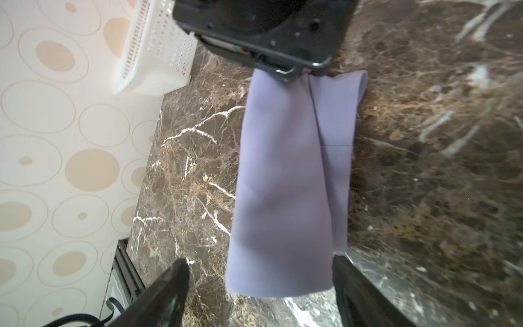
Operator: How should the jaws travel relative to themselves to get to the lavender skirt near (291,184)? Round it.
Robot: 1 inch to the right, 1 inch up and 2 inches forward.
